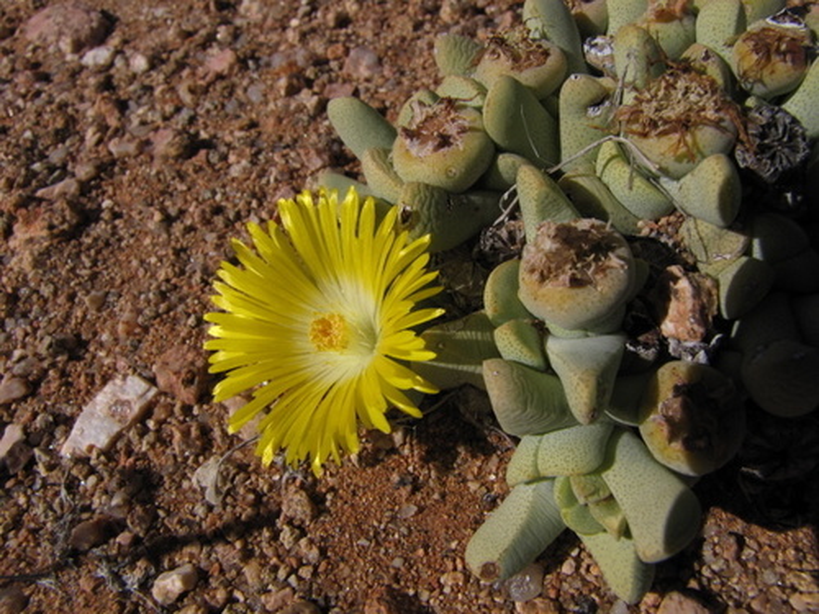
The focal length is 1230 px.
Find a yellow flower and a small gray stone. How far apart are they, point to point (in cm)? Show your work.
Yellow flower: pixel (323, 326), depth ≈ 24.0 cm
Small gray stone: pixel (108, 415), depth ≈ 26.9 cm
Difference across the image ≈ 5.3 cm
Depth difference = 26.9 - 24.0 = 2.9 cm
Distance = sqrt(difference across the image^2 + depth difference^2) = sqrt(5.3^2 + 2.9^2) = 6.0 cm
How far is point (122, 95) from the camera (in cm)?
33.5
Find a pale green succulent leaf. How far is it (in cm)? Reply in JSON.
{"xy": [651, 498], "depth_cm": 20.7}
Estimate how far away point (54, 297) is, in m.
0.29
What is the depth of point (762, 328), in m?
0.22
